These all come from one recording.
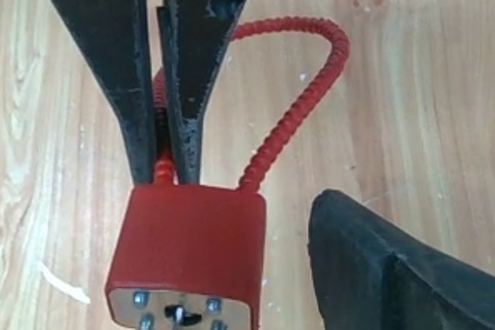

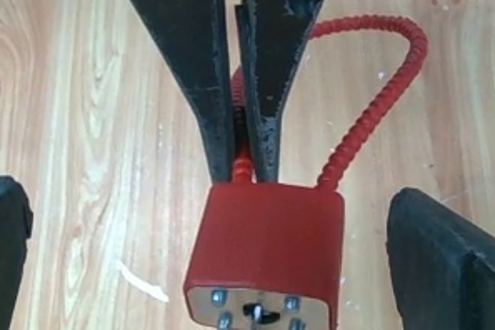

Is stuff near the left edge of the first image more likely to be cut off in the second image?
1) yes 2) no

2

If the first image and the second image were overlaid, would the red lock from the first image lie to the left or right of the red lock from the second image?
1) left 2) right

1

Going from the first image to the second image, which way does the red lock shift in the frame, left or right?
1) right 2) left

1

